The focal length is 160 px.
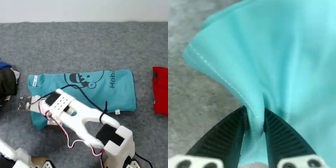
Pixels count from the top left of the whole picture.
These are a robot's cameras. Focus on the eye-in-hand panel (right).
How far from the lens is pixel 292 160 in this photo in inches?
2.86

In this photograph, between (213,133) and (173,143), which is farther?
(173,143)

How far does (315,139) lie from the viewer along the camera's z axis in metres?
0.149

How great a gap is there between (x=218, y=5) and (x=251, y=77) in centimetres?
5.9

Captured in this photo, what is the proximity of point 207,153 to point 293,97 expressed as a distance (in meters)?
0.085

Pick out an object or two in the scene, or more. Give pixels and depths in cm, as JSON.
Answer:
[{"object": "teal shirt", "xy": [298, 70], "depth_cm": 13.0}]

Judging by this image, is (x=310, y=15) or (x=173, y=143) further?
(x=173, y=143)

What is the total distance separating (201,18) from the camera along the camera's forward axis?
0.388ft

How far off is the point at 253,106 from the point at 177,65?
0.068 meters

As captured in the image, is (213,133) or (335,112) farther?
(335,112)

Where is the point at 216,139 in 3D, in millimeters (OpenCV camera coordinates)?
(-20, 31, 91)

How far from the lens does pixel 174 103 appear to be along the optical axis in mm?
144

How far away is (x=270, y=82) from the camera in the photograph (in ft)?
0.445

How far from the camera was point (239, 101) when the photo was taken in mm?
147

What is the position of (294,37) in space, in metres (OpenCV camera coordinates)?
(0.033, -0.036, 0.121)

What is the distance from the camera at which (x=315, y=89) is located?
0.447 feet

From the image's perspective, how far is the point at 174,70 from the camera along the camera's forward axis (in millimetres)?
131
